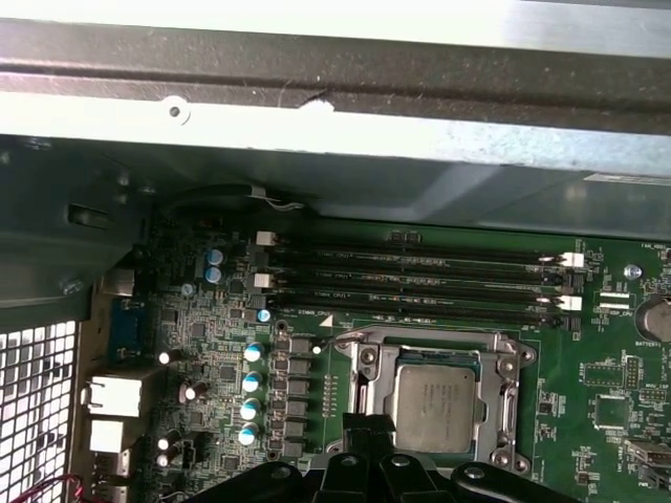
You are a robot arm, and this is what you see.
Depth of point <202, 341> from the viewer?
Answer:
21.4 cm
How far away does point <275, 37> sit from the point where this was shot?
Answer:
6.5 cm
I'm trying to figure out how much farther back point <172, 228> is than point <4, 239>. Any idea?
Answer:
11.0 cm
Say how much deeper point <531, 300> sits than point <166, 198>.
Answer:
4.3 cm
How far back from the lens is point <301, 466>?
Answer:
21.0 cm
